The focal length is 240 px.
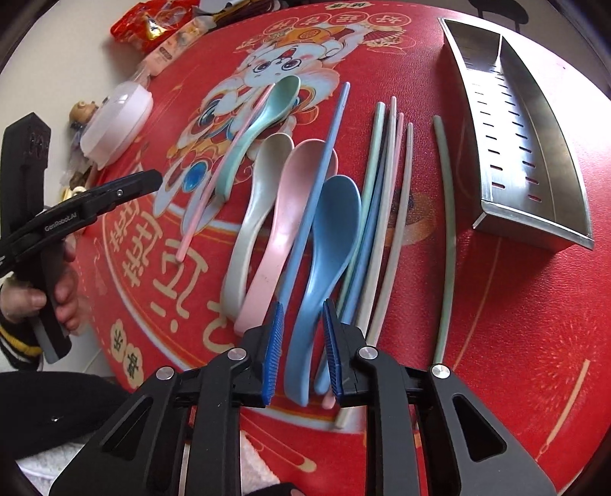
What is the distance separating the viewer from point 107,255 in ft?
0.92

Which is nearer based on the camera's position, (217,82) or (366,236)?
(366,236)

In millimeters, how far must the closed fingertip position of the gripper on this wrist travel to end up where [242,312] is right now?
43

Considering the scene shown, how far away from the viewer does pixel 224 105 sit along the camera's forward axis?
0.840ft

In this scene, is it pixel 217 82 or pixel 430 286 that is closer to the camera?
pixel 430 286

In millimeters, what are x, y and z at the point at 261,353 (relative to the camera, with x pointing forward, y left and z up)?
(79, 14, -36)

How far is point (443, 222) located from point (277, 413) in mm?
173

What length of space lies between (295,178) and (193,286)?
0.416 ft

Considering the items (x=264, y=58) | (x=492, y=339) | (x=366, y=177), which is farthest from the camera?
(x=264, y=58)

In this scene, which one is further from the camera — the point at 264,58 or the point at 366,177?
the point at 264,58

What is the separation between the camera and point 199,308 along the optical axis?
0.18m

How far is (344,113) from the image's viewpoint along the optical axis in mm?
183

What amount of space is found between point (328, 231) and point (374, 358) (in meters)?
0.09

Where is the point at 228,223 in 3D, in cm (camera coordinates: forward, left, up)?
(19.5, 6.1, 2.6)

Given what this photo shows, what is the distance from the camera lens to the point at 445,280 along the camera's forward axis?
4.84 inches

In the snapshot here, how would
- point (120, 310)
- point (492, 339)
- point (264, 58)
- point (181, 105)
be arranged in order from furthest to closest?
point (181, 105), point (264, 58), point (120, 310), point (492, 339)

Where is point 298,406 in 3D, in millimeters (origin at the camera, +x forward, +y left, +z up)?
(136, 2, -104)

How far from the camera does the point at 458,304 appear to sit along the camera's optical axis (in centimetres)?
11.8

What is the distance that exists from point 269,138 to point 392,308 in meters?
0.16

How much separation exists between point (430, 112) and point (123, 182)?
0.26 meters

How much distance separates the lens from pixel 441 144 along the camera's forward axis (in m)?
0.14

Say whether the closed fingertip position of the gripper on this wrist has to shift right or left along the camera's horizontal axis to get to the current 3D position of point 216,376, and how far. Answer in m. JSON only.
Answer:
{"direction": "left", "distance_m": 0.028}

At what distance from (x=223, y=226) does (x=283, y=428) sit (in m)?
0.17

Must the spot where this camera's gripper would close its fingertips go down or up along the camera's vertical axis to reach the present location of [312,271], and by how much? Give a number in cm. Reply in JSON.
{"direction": "up", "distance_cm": 2.6}

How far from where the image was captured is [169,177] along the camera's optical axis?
0.25 meters

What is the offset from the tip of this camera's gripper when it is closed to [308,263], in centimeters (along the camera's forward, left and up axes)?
(3.0, -0.4, 3.0)

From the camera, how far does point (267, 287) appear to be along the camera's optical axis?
5.79 inches
